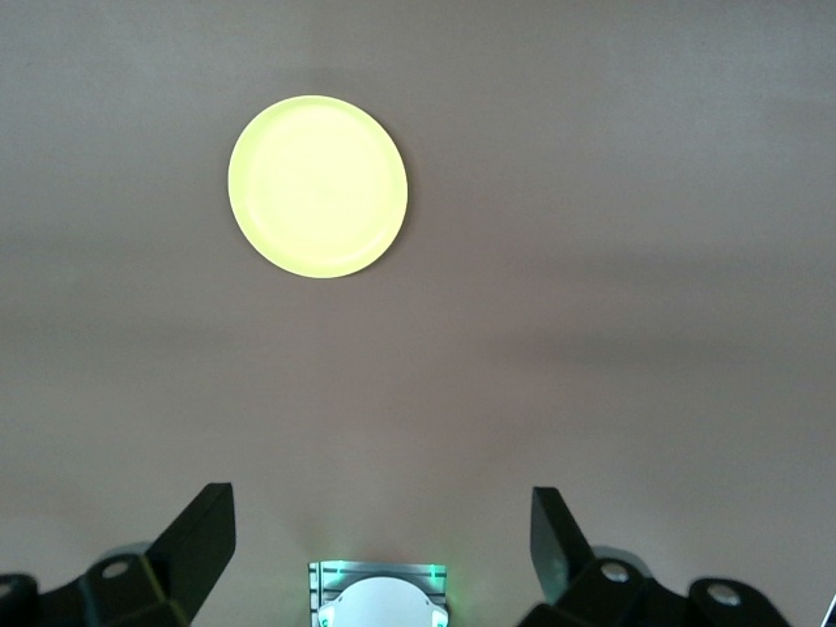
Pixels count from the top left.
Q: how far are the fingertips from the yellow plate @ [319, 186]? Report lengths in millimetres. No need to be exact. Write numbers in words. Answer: four hundred thirty-three millimetres
